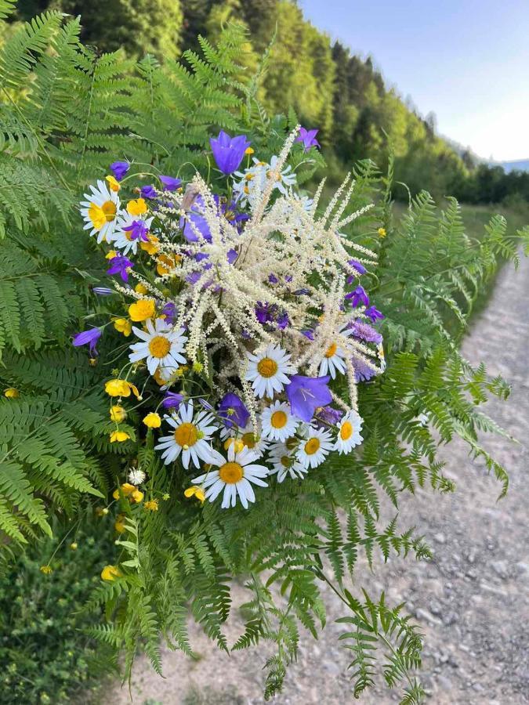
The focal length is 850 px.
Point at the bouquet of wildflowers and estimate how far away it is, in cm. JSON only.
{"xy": [233, 318], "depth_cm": 58.7}
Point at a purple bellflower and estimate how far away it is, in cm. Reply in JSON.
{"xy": [307, 395], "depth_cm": 59.2}
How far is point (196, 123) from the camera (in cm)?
71.4
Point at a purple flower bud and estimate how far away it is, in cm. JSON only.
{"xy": [228, 151], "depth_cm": 67.0}
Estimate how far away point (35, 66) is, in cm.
63.9
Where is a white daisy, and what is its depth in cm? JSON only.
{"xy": [233, 477], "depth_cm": 60.3}
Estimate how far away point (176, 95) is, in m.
0.71
